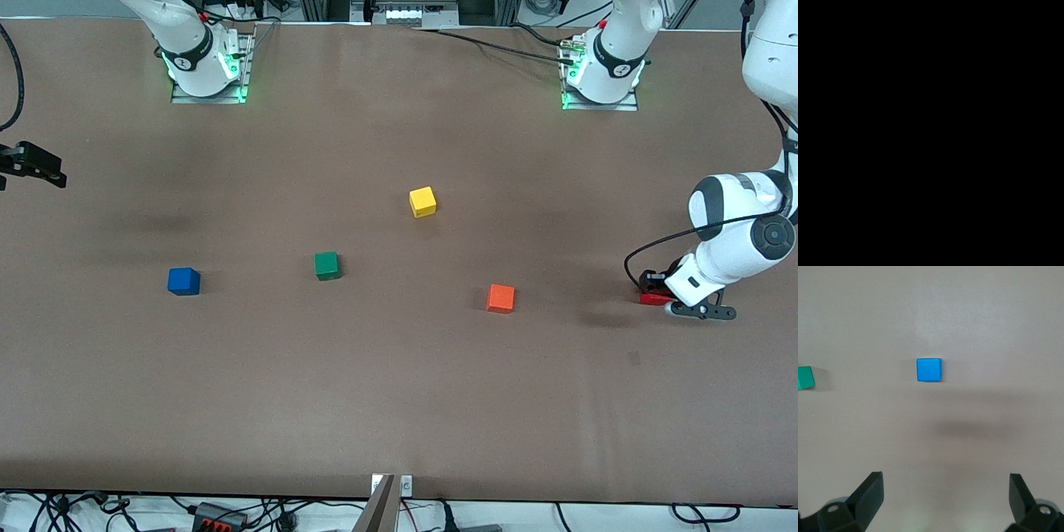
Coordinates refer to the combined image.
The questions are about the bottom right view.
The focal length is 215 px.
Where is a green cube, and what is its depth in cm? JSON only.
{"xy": [798, 378], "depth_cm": 48.1}
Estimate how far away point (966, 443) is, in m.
0.554
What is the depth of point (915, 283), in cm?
47.4
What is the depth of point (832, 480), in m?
0.587
